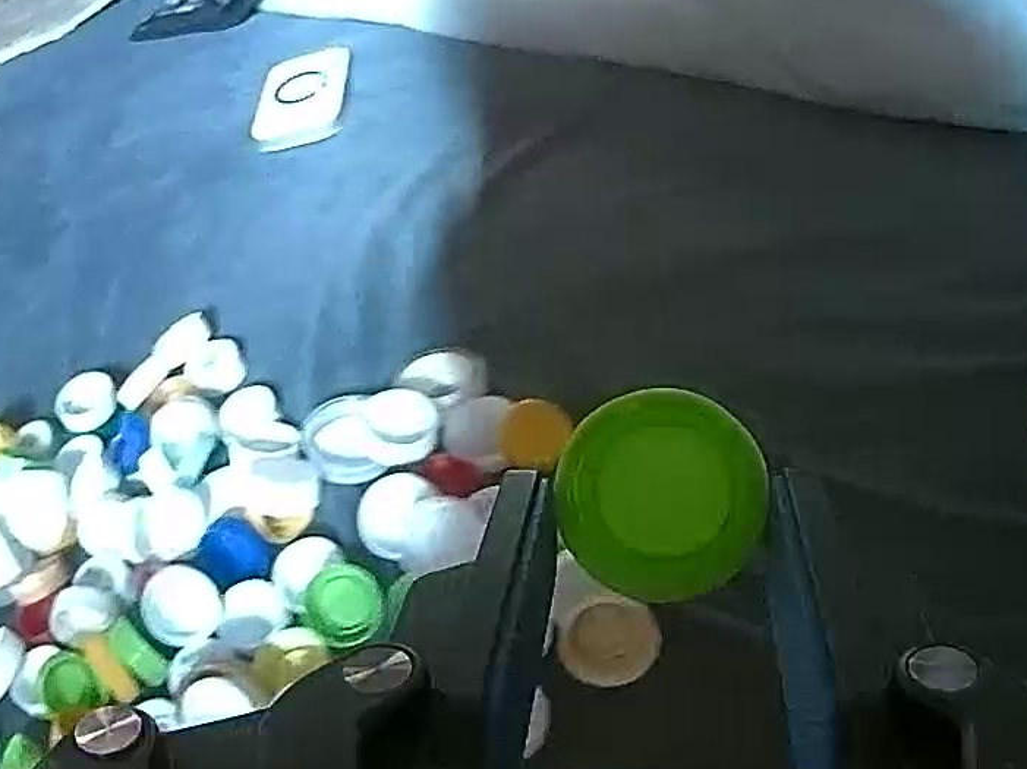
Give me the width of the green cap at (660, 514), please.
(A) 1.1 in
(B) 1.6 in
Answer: A
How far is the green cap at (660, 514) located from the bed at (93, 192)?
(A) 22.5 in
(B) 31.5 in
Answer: A
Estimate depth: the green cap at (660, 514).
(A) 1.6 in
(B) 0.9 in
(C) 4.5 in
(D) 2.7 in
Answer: C
